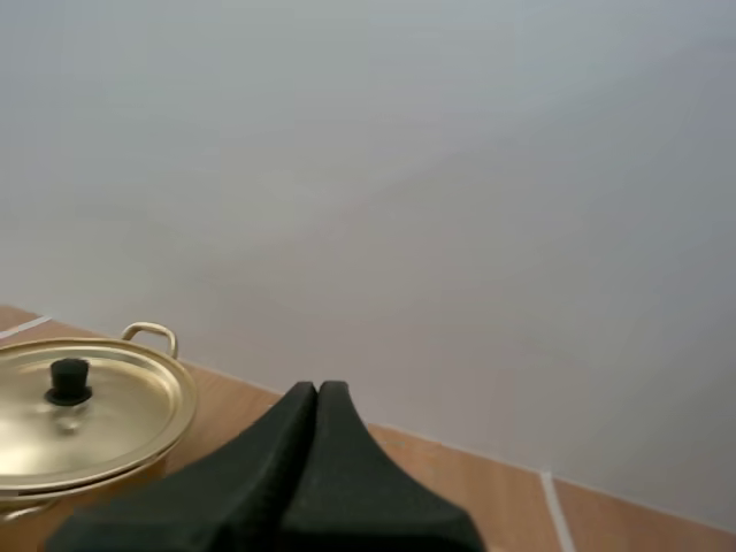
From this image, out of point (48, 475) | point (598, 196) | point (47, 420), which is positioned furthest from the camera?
point (598, 196)

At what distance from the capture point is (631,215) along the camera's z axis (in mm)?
394

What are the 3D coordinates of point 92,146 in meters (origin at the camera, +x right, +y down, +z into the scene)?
(-0.296, -0.143, 0.469)

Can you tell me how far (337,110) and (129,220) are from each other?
0.858 feet

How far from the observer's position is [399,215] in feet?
1.42

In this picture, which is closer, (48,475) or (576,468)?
(48,475)

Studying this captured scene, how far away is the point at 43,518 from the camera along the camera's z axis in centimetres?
25.3

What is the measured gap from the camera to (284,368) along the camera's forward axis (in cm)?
50.3

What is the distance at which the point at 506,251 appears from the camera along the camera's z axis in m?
0.42

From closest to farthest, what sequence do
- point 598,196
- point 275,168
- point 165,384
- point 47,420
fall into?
point 47,420, point 165,384, point 598,196, point 275,168

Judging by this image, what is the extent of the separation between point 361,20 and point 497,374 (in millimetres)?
362

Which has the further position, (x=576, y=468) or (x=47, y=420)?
(x=576, y=468)

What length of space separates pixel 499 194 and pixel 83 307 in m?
0.49

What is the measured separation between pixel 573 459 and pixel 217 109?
0.51 metres

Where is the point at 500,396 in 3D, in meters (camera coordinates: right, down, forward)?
(0.136, 0.121, 0.466)

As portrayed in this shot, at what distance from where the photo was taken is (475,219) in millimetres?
420

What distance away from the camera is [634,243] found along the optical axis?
15.76 inches

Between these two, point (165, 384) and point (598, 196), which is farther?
point (598, 196)

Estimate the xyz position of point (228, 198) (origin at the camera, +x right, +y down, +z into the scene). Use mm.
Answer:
(-147, -85, 459)

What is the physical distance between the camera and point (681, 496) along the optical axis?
458mm

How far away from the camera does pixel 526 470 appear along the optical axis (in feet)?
1.57

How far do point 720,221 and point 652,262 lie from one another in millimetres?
62

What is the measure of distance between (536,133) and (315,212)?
0.22m
